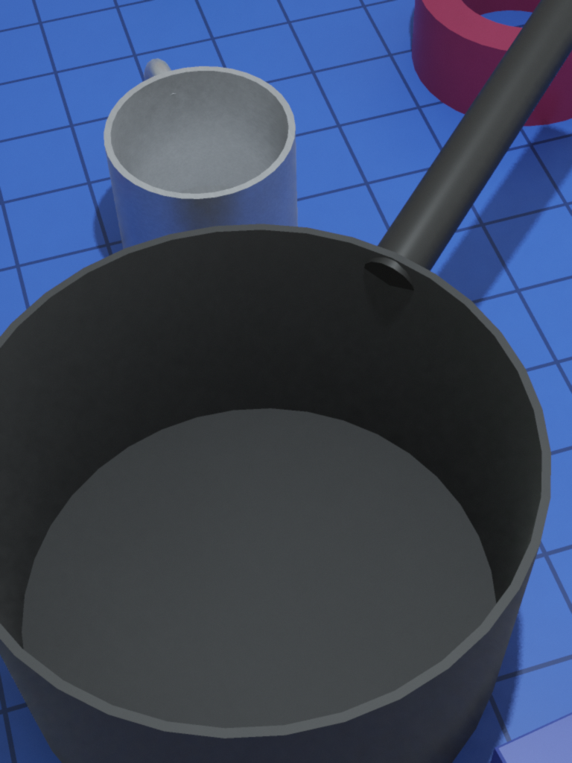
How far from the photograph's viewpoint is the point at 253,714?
1.630ft

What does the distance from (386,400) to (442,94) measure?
222 mm

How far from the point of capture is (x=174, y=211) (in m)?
0.56

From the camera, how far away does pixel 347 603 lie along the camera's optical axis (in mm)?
523

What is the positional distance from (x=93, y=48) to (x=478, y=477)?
1.179 ft

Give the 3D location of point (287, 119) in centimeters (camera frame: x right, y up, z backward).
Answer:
(0.1, 11.6, -58.3)

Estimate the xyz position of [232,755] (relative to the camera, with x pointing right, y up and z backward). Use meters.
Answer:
(-0.016, -0.110, -0.388)

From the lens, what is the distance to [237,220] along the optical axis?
571mm

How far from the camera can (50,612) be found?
52.4 centimetres

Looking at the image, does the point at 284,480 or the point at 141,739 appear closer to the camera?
the point at 141,739

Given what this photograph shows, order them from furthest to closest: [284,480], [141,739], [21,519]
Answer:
1. [284,480]
2. [21,519]
3. [141,739]

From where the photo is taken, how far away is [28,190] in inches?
26.37

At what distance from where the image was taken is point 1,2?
0.76 meters

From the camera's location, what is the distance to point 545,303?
618mm

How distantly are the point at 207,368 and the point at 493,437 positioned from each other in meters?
0.13

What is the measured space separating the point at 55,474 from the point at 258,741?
0.623ft

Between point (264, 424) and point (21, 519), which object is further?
point (264, 424)
